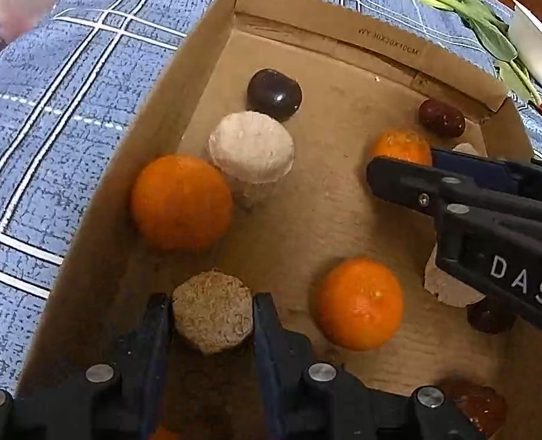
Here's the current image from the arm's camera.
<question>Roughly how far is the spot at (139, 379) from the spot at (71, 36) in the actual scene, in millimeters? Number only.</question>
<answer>197</answer>
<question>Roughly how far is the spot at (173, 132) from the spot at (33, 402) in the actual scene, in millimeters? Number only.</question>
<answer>121</answer>
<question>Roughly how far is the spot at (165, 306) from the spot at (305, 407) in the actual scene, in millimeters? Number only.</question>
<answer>56</answer>
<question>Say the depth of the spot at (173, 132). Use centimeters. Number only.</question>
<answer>15.1</answer>
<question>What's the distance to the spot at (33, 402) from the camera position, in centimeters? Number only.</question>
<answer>6.2</answer>
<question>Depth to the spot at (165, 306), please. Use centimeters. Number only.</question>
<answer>10.8</answer>
